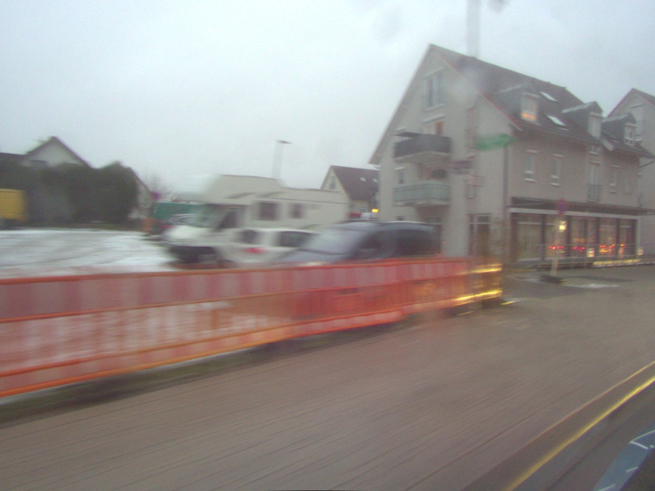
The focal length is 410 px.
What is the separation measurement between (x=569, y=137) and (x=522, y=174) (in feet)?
14.7

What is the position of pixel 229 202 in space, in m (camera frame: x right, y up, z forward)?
(-2.98, 1.27, 12.30)

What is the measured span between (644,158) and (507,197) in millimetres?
14228

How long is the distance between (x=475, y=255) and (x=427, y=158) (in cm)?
1772

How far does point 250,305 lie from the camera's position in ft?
26.0

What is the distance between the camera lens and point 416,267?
7.35m

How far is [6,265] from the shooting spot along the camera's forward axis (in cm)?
1041

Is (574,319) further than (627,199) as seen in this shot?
No

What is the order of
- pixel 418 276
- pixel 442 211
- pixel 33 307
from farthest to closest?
pixel 442 211 > pixel 418 276 > pixel 33 307

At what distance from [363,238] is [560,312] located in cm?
436

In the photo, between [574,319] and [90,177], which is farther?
[90,177]

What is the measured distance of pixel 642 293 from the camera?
1231 cm

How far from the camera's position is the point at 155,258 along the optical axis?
13.4 metres

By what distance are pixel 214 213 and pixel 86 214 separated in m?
20.4

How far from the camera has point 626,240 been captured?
2735cm

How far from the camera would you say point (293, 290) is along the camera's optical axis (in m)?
5.34

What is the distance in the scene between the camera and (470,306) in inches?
311

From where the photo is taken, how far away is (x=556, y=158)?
22792 mm

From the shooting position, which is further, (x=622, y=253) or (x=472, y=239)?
(x=622, y=253)

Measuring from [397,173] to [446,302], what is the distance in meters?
21.6

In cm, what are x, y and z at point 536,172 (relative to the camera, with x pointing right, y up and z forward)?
(1114, 377, 2197)

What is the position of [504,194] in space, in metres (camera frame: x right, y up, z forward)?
(9.22, 2.58, 21.39)

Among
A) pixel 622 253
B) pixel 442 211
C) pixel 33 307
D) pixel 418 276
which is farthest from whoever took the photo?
pixel 622 253
